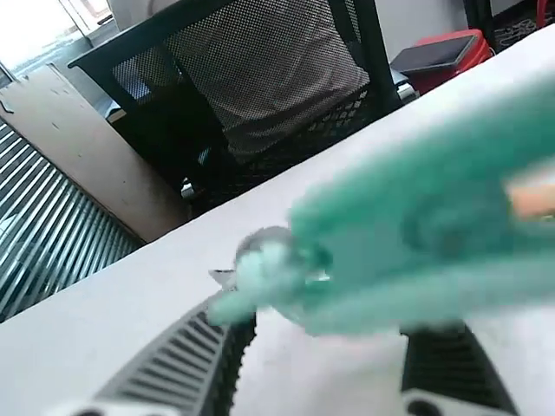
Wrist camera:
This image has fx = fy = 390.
### Which is nearer to the camera, would you say: the point at (497, 71) or the point at (231, 309)?
(A) the point at (497, 71)
(B) the point at (231, 309)
B

### is the point at (521, 385) behind the point at (204, 326) depth-wise
(A) No
(B) Yes
B

### I want to know how far the point at (248, 327) is from the camera.
(A) 2.1 in
(B) 4.6 in
(C) 0.9 in
(D) 0.4 in
B

### Compute the norm of the vector from the point at (231, 309) to the point at (521, 385).
(A) 27.8 in
(B) 3.5 in
(C) 6.9 in
(D) 13.9 in
C

### Which of these two is further from the camera: the point at (303, 354), the point at (137, 396)?
(A) the point at (303, 354)
(B) the point at (137, 396)
A

